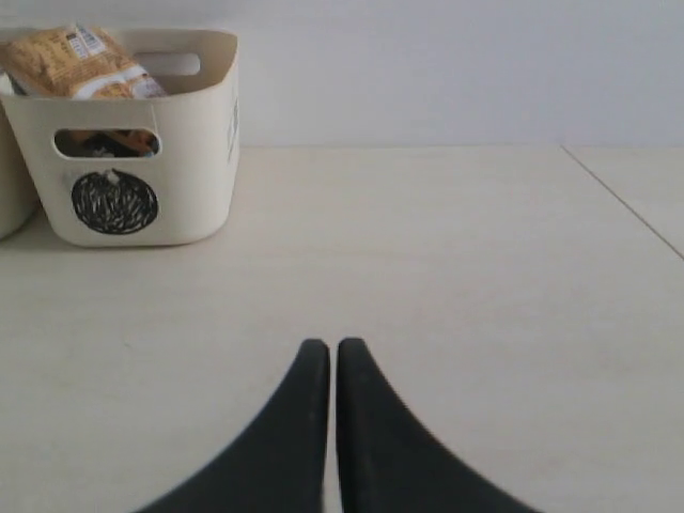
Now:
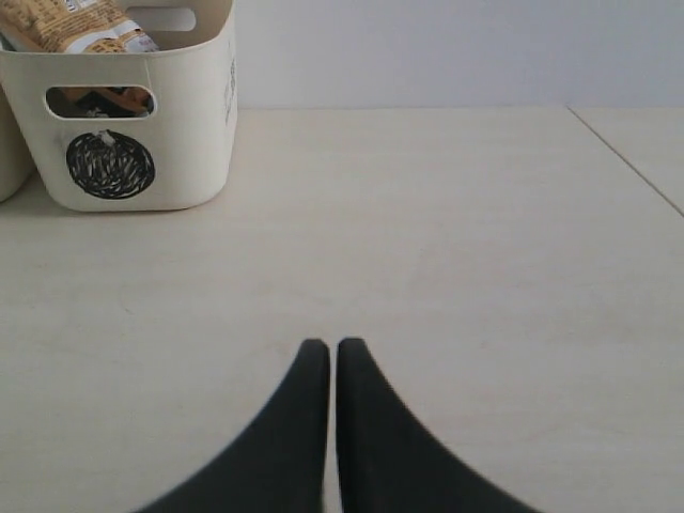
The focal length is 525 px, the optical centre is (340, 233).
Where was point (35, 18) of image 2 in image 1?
[47, 65]
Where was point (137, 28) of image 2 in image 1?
[144, 73]
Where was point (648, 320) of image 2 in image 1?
[640, 356]
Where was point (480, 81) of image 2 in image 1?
[475, 121]
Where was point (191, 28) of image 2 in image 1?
[196, 72]
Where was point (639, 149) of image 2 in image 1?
[631, 187]
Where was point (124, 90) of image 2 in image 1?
[130, 132]
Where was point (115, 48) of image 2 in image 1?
[123, 92]
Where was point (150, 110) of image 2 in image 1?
[155, 151]
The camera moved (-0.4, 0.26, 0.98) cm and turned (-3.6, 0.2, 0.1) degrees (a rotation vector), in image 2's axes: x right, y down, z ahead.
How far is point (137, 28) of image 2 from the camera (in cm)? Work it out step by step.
In image 1: (144, 73)
Lens distortion: small
With the camera's turn undone = (144, 73) rotated by (3.6, -0.2, -0.1) degrees = (137, 36)
Parallax in y = 36 - 28 = 8 px, too small to triangulate
Depth by eye ~ 52.4 cm
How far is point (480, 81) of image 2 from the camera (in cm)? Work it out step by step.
In image 1: (475, 121)
Lens distortion: small
With the camera's turn undone = (475, 121) rotated by (3.6, -0.2, -0.1) degrees = (475, 86)
Parallax in x = 475 - 480 = -5 px, too small to triangulate
Depth by eye ~ 66.1 cm
